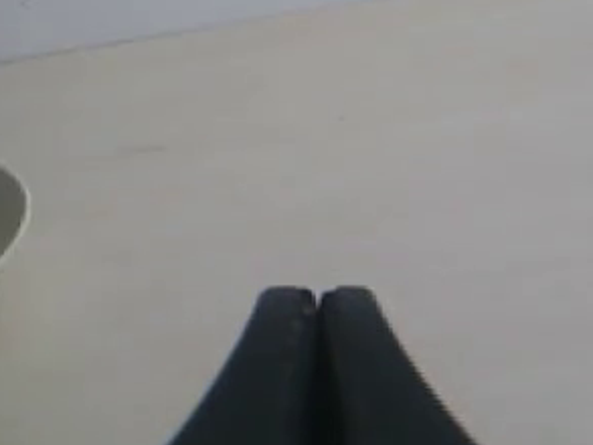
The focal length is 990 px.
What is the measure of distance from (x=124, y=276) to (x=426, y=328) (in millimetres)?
155

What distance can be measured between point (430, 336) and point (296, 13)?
13.13 inches

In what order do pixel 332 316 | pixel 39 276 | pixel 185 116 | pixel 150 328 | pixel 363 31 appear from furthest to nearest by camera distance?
1. pixel 363 31
2. pixel 185 116
3. pixel 39 276
4. pixel 150 328
5. pixel 332 316

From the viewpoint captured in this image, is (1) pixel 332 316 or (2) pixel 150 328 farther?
(2) pixel 150 328

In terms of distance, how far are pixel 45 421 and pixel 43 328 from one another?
58mm

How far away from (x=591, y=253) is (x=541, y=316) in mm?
48

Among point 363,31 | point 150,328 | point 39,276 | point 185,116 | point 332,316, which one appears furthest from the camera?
point 363,31

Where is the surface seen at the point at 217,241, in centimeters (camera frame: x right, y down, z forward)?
(-4.0, 1.0, 51.8)

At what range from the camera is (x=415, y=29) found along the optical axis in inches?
26.25

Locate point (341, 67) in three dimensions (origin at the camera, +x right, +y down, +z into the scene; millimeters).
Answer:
(29, -100, 639)

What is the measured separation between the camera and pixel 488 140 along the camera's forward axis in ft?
1.829

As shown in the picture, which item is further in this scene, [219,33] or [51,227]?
[219,33]

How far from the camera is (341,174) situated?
550 millimetres

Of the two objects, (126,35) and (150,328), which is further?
(126,35)

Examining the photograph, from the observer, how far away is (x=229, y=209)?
53.9 centimetres

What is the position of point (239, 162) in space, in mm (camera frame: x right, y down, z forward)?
(-32, -34, 571)

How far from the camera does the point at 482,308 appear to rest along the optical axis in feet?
1.503

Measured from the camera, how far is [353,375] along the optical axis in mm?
97

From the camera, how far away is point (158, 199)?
554 mm

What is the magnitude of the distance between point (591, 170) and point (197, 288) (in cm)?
21.3

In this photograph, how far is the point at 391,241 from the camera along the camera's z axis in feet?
1.641

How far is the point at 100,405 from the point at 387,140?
22.3cm

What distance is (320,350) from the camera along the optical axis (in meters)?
0.102
